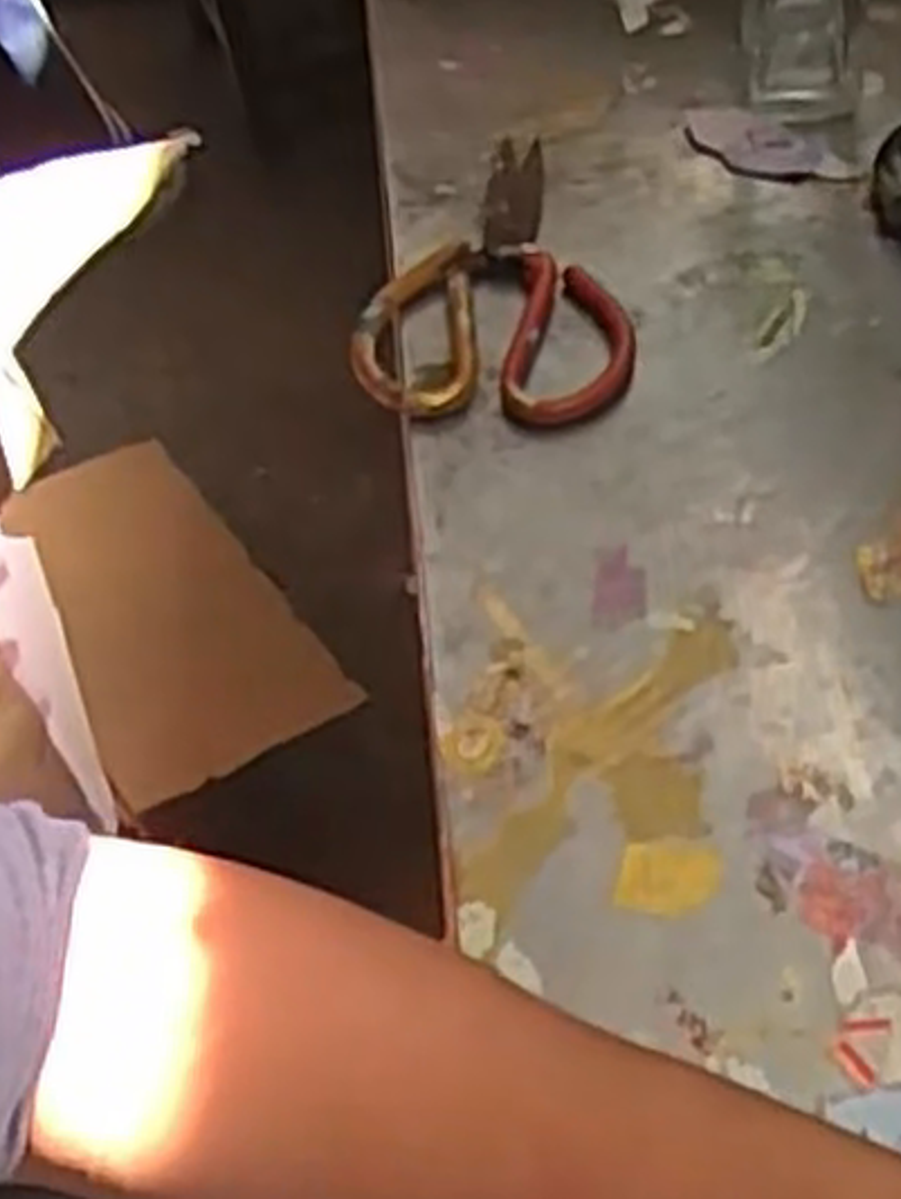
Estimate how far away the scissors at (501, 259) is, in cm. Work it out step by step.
Edges: (530, 137), (530, 430)
True size across the line of sight ≈ 13.1 cm
Size in the image = 430 − 137 = 293 px
Focal length ≈ 1560 px
Distance from the camera = focal length × true size ÷ size in the image = 1560 × 13.1 ÷ 293 = 69.7 cm
